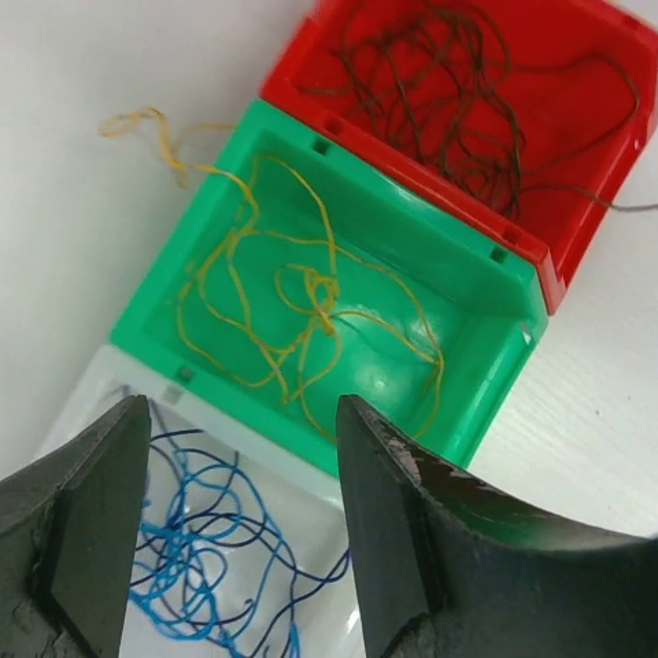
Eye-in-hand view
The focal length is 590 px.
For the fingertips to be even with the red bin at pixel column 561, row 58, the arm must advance 0.203 m.
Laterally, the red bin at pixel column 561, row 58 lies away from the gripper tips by 0.155 m right.
